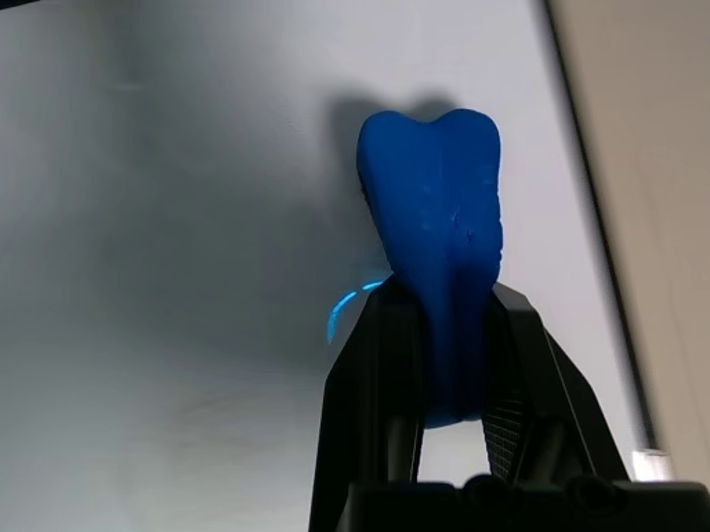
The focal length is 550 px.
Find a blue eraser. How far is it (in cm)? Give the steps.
Location: (435, 221)
Endpoints: (428, 122), (433, 428)
Apparent span = sqrt((433 - 428)**2 + (428 - 122)**2) = 306 px
True span ~ 6.8 cm
Depth = focal length * true span / apparent span = 550 * 6.8 / 306 = 12.2 cm
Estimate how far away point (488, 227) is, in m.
0.123
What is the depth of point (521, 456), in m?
0.089
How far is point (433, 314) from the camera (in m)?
0.114
